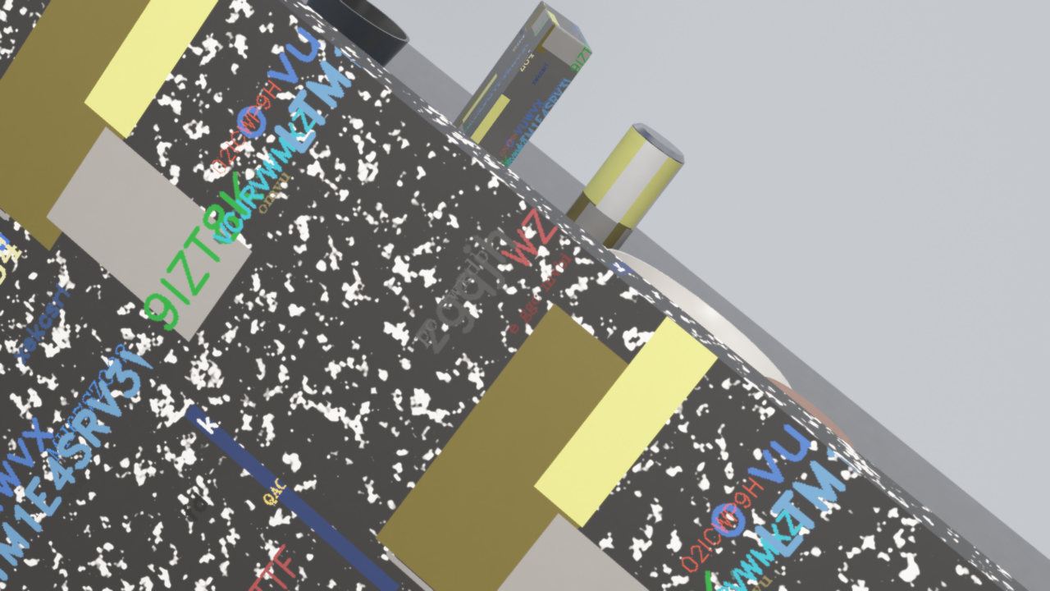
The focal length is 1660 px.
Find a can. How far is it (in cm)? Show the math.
Position in the image: (626, 185)
Opposite edges: (601, 166), (651, 205)
Span in the image = √((651 - 601)² + (205 - 166)²) = 63 px
Physical span ≈ 5.1 cm
Distance = focal length · physical span / span in the image = 1660 · 5.1 / 63 = 134.4 cm
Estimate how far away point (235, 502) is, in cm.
45.4
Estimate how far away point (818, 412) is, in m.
0.95
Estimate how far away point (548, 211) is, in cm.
43.2
